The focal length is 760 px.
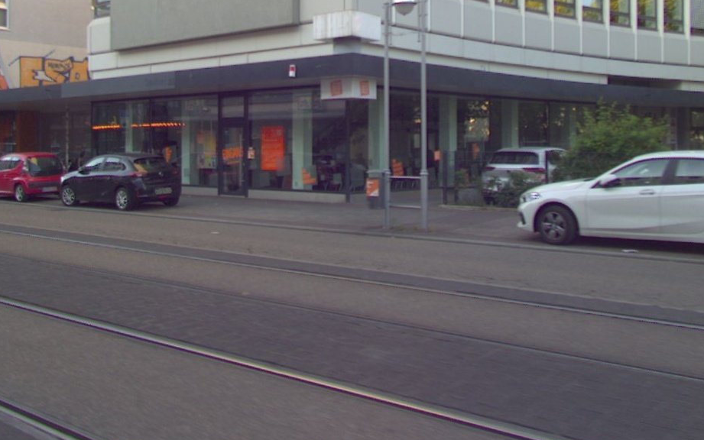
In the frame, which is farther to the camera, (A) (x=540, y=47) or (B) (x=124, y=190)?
(A) (x=540, y=47)

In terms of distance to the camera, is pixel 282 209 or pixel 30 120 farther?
pixel 30 120

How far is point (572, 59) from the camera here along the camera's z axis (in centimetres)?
2833

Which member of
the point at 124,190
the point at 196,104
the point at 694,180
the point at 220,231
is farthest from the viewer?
the point at 196,104

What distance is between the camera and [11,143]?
37.3 m

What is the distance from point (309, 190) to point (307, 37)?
13.7ft

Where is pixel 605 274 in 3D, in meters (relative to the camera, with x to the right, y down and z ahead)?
(3.11, 0.63, 9.85)

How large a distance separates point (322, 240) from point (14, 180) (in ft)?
42.9

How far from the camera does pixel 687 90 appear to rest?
32.9 meters

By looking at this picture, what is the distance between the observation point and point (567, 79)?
2843 centimetres

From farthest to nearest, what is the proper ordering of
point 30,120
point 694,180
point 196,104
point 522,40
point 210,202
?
point 30,120 → point 522,40 → point 196,104 → point 210,202 → point 694,180

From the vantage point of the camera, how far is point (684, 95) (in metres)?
30.2

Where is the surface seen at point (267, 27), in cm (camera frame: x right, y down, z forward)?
(-241, -532, 2117)

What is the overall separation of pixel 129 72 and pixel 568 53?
15.8 m

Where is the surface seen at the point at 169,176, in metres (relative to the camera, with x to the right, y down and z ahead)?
(-4.78, -1.10, 19.61)

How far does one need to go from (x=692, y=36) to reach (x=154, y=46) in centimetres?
2276

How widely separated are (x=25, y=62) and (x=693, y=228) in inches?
1199

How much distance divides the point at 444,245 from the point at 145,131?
18738 mm

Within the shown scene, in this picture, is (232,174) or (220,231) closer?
(220,231)

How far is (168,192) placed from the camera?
1937 centimetres

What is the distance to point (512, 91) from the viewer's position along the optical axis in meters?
23.2

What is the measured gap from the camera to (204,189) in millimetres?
23765

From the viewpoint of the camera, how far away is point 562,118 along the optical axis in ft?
103
